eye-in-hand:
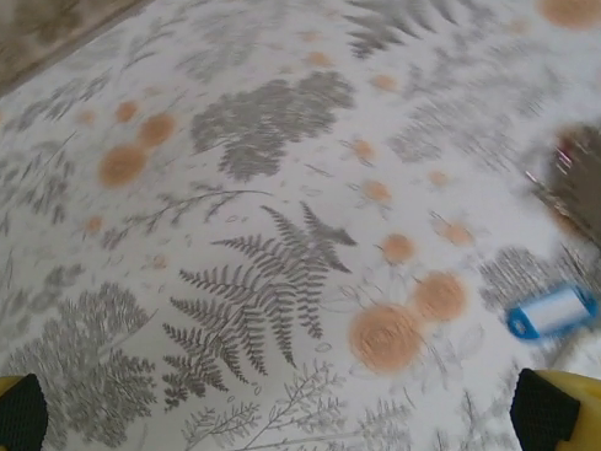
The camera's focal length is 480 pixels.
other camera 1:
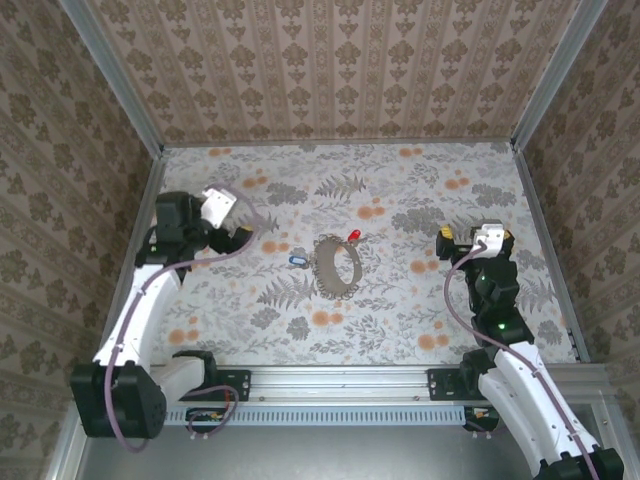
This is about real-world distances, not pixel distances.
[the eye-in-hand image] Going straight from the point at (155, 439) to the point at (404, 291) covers 174 mm.
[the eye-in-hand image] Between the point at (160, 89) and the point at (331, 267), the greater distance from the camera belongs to the point at (160, 89).
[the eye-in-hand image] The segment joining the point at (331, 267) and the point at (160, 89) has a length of 221 mm.
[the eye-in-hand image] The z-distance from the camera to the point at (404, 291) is 297 mm.
